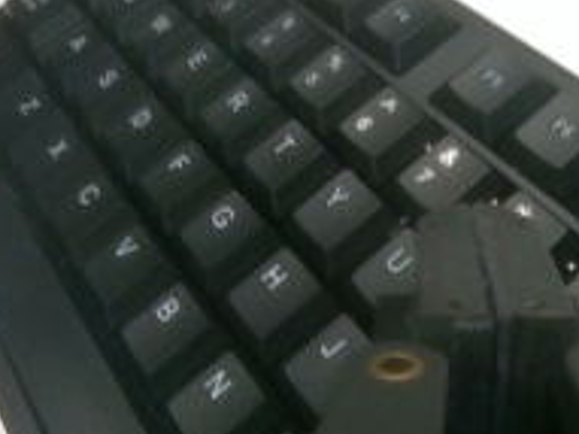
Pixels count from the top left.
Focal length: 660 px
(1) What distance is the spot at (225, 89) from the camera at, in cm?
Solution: Approx. 15.5 centimetres.
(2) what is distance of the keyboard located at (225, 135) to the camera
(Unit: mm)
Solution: Approx. 147 millimetres.
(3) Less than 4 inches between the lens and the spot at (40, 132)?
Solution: No.
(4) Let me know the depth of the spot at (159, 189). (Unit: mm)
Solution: Approx. 145 millimetres.
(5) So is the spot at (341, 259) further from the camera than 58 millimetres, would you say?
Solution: Yes.
